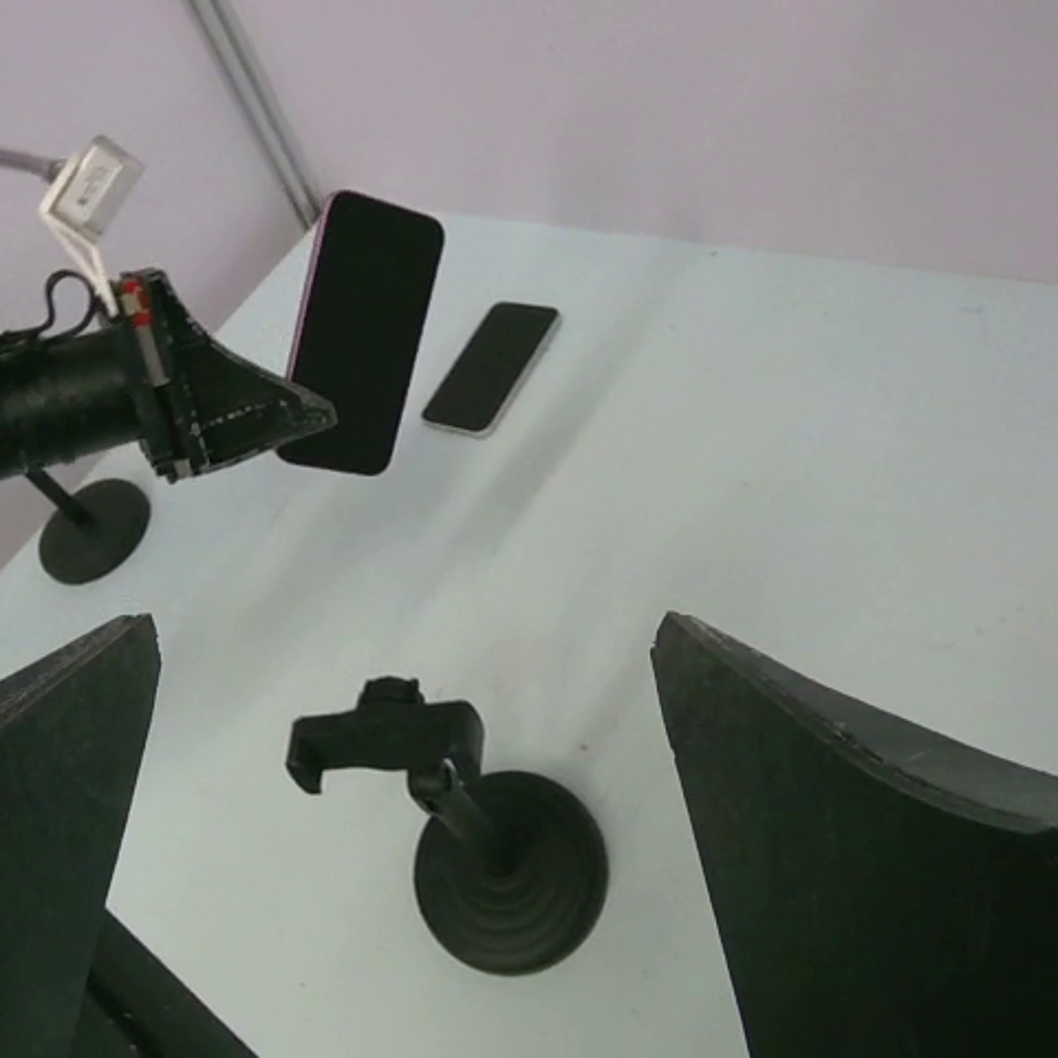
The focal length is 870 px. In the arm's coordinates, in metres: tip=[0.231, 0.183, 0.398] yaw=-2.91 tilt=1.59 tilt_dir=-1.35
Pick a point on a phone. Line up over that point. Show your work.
Phone: at (373, 270)
Spot straight below the gripper: (675, 1038)
Error right in the picture ≈ -0.061 m
Error up in the picture ≈ 0.316 m
Picture right, in the arm's axes = (cos(yaw), sin(yaw)) = (cos(-2.91), sin(-2.91)) = (-0.973, -0.230)
Picture up, in the arm's axes = (-sin(yaw), cos(yaw)) = (0.230, -0.973)
Move = error right × picture right + error up × picture up = -0.061 × (-0.973, -0.230) + 0.316 × (0.230, -0.973) = (0.132, -0.293) m
New position = tip + move = (0.231, 0.183) + (0.132, -0.293) = (0.363, -0.110) m
Distance to move = √(0.132² + (-0.293)²) = 0.321 m
Already lined up (within 0.02 m)? 0.321 ≥ 0.02, so no
